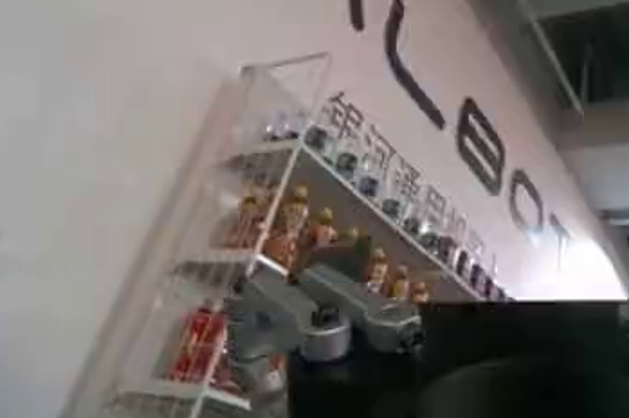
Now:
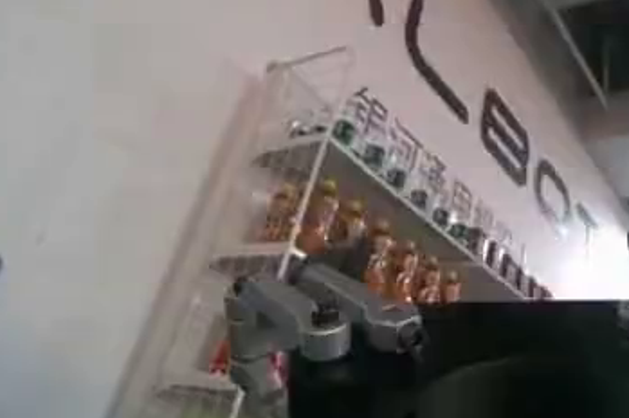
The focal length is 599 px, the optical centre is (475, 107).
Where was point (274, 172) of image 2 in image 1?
[245, 176]
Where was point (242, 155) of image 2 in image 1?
[213, 158]
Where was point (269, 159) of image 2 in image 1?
[240, 163]
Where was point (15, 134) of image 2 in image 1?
out of view
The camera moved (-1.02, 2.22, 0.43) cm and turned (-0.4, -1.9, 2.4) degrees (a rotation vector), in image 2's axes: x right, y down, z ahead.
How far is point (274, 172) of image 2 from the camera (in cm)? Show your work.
Same point in image 1: (245, 176)
Lens distortion: small
Corrected for the turn = (245, 176) rotated by (0.4, 1.9, -2.4) degrees = (271, 180)
Parallax in y = 180 − 172 = 8 px, too small to triangulate
Depth by eye ≈ 144.5 cm
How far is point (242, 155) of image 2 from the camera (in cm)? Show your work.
Same point in image 1: (213, 158)
Lens distortion: small
Corrected for the turn = (213, 158) rotated by (0.4, 1.9, -2.4) degrees = (239, 163)
Parallax in y = 163 − 155 = 8 px, too small to triangulate
Depth by eye ≈ 143.0 cm
